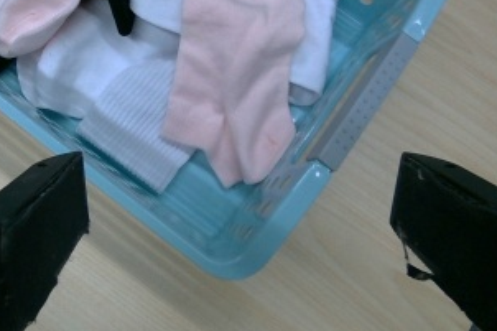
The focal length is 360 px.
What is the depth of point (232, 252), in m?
0.158
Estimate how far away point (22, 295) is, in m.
0.065
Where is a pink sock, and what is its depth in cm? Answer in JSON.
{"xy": [227, 117], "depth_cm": 22.3}
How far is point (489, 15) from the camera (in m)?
0.273
